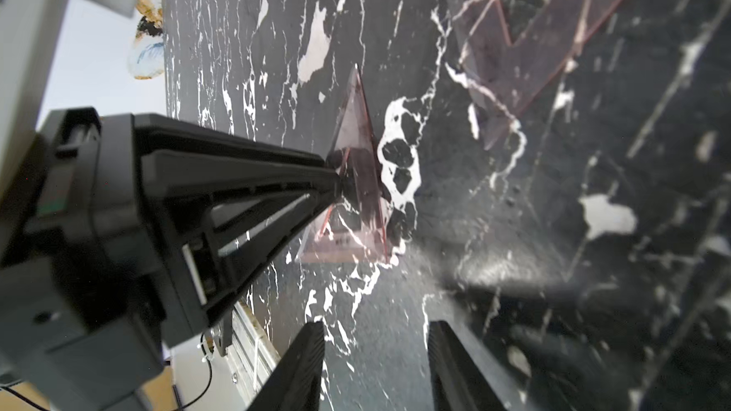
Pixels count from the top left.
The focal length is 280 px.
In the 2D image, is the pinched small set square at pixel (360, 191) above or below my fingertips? Above
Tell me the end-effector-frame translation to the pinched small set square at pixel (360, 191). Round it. Left: 0 inches, up: 1 inch, forward: 2 inches
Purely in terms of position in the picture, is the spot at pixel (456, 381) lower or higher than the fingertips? Lower
